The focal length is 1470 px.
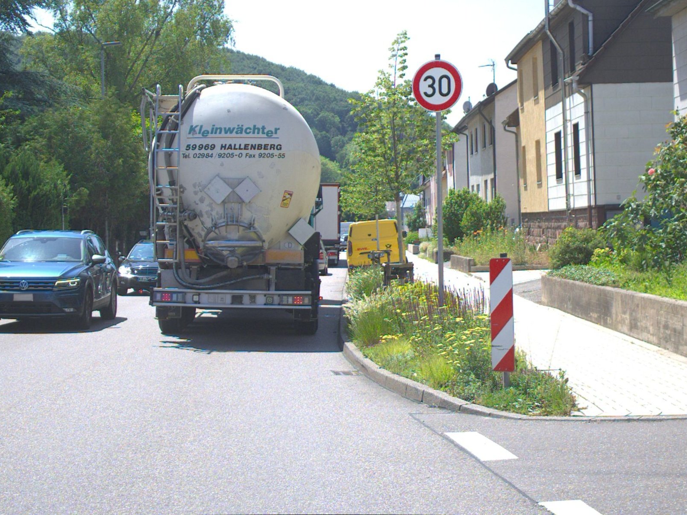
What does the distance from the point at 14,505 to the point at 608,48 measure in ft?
107

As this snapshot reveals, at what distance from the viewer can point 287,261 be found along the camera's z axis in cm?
2123

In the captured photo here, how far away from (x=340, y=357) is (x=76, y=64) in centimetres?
5182

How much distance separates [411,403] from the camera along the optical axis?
1363 cm

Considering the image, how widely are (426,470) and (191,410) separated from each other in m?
3.98

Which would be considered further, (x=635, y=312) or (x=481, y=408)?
(x=635, y=312)

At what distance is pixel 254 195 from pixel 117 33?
43.7 m

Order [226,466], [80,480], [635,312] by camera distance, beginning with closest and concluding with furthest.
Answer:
[80,480], [226,466], [635,312]

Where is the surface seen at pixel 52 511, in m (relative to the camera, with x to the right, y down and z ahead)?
(-1.61, 1.40, 8.14)

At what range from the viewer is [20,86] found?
5592 centimetres

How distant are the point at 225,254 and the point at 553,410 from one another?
9203 millimetres

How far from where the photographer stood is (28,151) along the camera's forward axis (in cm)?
5082

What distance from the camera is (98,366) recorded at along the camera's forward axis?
17486mm

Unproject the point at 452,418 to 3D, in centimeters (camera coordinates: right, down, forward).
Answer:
(94, 138, 1271)

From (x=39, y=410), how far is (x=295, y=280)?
814cm

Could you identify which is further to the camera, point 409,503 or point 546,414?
point 546,414

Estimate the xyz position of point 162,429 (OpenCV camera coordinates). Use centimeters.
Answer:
(-143, 135, 1161)

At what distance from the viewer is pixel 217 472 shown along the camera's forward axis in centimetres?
949

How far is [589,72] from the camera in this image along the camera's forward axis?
38817 mm

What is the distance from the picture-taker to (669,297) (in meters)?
18.5

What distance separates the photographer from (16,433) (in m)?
11.4

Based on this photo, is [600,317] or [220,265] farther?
[600,317]

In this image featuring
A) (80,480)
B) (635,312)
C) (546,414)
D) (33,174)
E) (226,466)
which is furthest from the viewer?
(33,174)
